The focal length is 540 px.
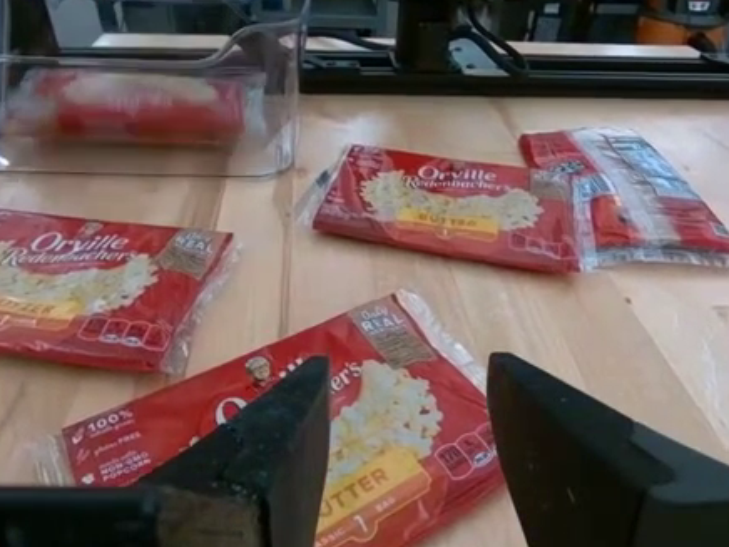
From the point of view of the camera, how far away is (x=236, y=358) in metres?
0.23

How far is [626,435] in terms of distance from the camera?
0.07 metres

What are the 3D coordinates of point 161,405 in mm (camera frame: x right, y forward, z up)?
(-81, 213, -53)

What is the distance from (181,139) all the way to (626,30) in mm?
2709

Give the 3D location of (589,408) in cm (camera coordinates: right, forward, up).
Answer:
(3.3, 7.9, -2.0)

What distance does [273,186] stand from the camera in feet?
1.24

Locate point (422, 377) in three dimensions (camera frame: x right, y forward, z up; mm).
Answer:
(25, 231, -44)

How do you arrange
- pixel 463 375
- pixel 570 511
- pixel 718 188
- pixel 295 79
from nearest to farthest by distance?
1. pixel 570 511
2. pixel 463 375
3. pixel 295 79
4. pixel 718 188

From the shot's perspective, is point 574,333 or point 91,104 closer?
point 574,333

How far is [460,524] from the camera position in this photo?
0.640 feet

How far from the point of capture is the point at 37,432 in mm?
216

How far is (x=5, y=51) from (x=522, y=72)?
1.486 ft

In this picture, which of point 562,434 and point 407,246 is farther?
point 407,246

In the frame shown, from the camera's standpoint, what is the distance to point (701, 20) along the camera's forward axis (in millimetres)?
2482

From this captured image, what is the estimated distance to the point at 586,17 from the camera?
8.080ft

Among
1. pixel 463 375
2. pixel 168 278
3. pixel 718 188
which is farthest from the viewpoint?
pixel 718 188

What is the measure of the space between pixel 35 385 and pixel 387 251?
0.19m

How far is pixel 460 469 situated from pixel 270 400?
0.14 meters

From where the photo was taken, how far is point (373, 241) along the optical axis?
0.33 meters

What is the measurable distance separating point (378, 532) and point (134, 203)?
26.8 centimetres

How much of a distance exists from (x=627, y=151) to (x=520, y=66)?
0.549 ft

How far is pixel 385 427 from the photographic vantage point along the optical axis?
0.21 meters

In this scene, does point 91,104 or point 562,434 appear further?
point 91,104
